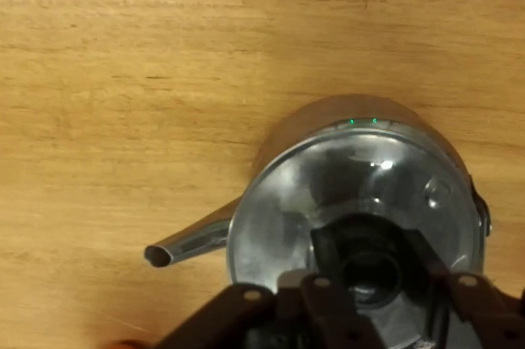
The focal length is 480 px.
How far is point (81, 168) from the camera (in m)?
0.280
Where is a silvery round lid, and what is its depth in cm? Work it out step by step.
Position in the image: (373, 169)
Edges: (234, 214), (472, 189)
Span in the image = √((472 − 234)² + (214 − 189)²) = 239 px
True span ≈ 8.6 cm
Distance = focal length × true span ÷ span in the image = 480 × 8.6 ÷ 239 = 17.3 cm
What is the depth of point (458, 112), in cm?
26.7
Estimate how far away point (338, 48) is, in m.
0.253
